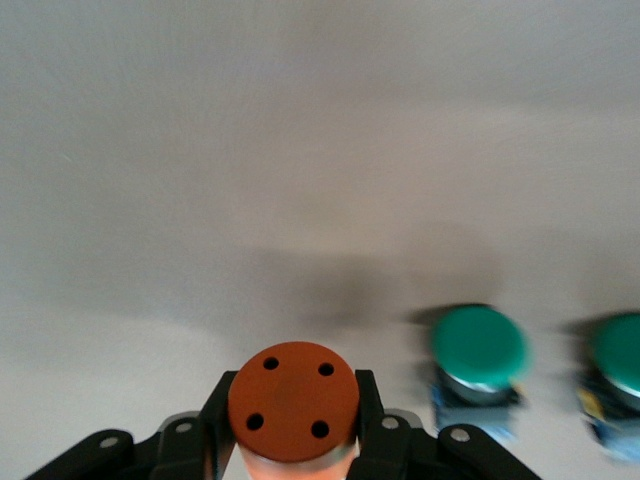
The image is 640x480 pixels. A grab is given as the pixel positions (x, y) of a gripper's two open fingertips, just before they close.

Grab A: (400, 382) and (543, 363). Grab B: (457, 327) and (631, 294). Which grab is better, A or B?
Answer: A

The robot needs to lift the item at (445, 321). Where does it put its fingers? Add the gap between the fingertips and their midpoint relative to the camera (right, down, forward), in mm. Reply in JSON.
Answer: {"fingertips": [[389, 365], [558, 348]], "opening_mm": 76, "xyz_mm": [69, 53, 181]}

